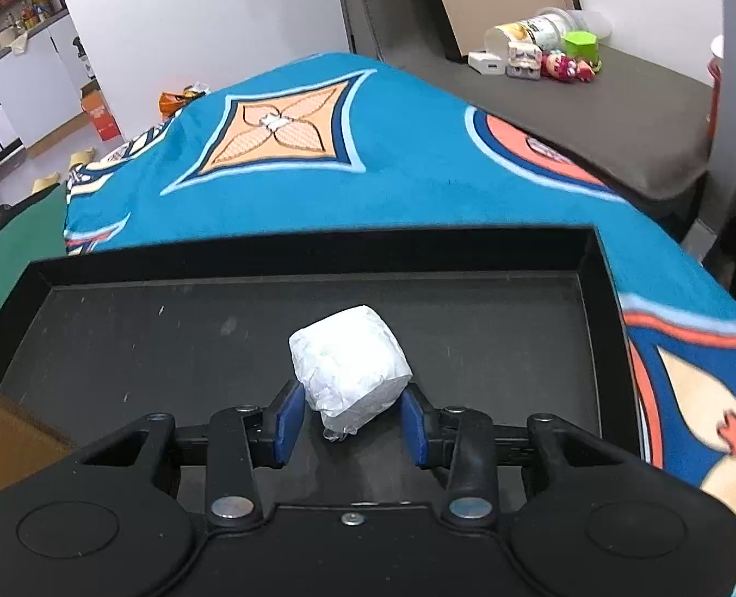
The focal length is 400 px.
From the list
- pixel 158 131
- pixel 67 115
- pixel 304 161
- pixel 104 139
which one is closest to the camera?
pixel 304 161

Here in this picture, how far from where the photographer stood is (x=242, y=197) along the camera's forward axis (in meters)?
0.291

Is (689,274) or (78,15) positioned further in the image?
(78,15)

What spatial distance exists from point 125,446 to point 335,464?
9.9 cm

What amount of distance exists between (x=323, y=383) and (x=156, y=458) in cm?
6.7

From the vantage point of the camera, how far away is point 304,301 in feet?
0.690

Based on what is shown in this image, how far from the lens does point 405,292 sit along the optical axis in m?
0.202

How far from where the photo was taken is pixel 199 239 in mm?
211

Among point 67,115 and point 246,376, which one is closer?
point 246,376

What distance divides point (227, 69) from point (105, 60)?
1.441 ft

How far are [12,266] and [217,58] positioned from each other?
3.764 ft

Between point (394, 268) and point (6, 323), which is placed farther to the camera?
point (6, 323)

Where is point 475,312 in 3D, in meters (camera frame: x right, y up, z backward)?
(0.051, -0.007, -0.188)

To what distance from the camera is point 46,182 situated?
52.67 inches

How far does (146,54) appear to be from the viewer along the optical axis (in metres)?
1.013

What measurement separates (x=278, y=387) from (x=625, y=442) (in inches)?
5.90

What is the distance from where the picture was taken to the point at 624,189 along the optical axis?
266mm

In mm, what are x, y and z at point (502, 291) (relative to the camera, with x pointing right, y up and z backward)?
(65, 3, -191)

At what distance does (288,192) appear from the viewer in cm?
28.3

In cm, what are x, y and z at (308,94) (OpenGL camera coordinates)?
(-6.0, 21.1, -38.1)

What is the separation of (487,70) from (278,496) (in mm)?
506

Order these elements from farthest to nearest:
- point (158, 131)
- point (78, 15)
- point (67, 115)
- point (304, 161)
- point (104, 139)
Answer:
point (67, 115)
point (104, 139)
point (78, 15)
point (158, 131)
point (304, 161)

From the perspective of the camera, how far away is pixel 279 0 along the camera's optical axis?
1095mm
